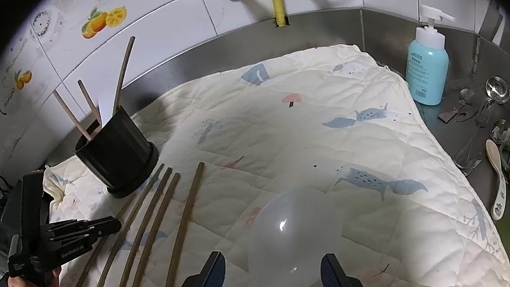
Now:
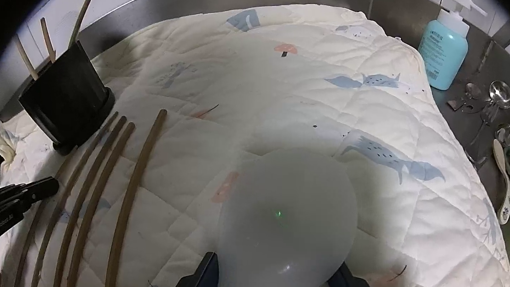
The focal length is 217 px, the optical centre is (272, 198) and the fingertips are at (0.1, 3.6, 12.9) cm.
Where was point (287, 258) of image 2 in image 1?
[294, 261]
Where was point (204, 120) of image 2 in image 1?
[234, 169]
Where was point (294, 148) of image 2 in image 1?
[299, 185]
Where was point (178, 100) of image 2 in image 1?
[212, 154]
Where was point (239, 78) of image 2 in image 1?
[258, 131]
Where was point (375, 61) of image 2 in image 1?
[365, 97]
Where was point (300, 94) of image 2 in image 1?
[305, 140]
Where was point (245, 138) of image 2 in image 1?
[264, 181]
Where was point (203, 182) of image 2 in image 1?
[236, 215]
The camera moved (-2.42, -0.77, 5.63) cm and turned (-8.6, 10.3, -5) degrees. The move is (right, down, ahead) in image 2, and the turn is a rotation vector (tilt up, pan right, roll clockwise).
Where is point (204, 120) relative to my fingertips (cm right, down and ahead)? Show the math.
Match in image 1: (234, 169)
Lens distortion: too large to triangulate
Depth ≈ 17.3 cm
Right of the camera ≈ -5.9 cm
Down from the camera ≈ -6.7 cm
From the fingertips = (right, down, depth) − fingertips = (-5.9, -6.7, 17.3) − (0.1, 3.6, 12.9) = (-6.0, -10.3, 4.4) cm
If I closed now, would that point be between the fingertips? no
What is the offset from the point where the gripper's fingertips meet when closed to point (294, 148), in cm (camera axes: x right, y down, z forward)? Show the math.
Match in image 1: (299, 185)
Lens distortion: small
With the camera's turn undone = (299, 185) rotated by (8.6, -10.3, 5) degrees = (262, 153)
Parallax in x = 262 − 294 = -32 px
Pixels from centre = 262 − 272 = -10 px
Depth = (focal length × move right − pixels from centre × move ahead) ÷ parallax = (217 × (-2.42) − (-10) × 5.63) ÷ (-32) = (-525.14 − (-56.3)) ÷ (-32) = -468.84 ÷ (-32) = 14.7 cm
Right of the camera = (x − centre x) × depth ÷ focal length = (294 − 272) × 14.7 ÷ 217 = 1.5 cm
Down from the camera = (y − centre y) × depth ÷ focal length = (148 − 198) × 14.7 ÷ 217 = -3.4 cm
From the fingertips = (right, down, depth) − fingertips = (1.5, -3.4, 14.7) − (0.1, 3.6, 12.9) = (1.4, -7.0, 1.8) cm
If I closed now, would that point be between the fingertips? no
